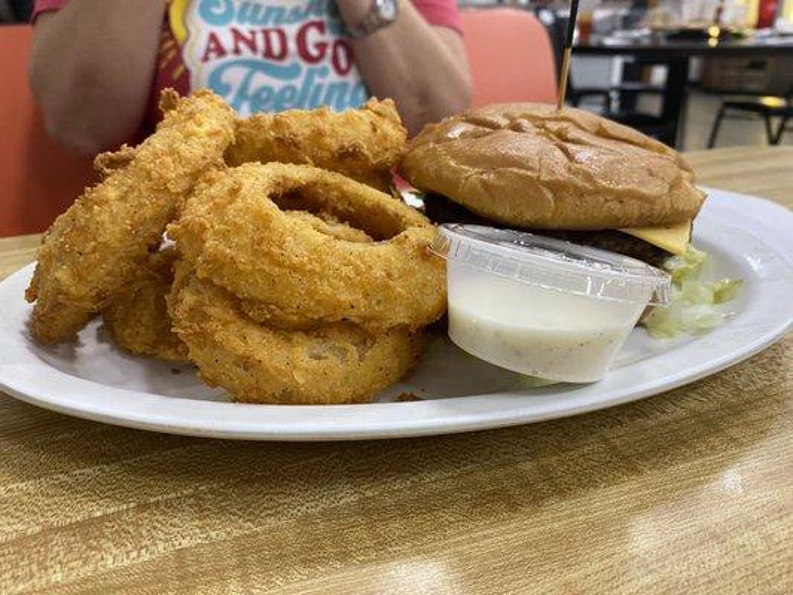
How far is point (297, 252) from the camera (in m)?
0.20
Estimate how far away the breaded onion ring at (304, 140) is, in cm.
26.6
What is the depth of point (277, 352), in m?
0.20
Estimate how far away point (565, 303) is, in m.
0.19
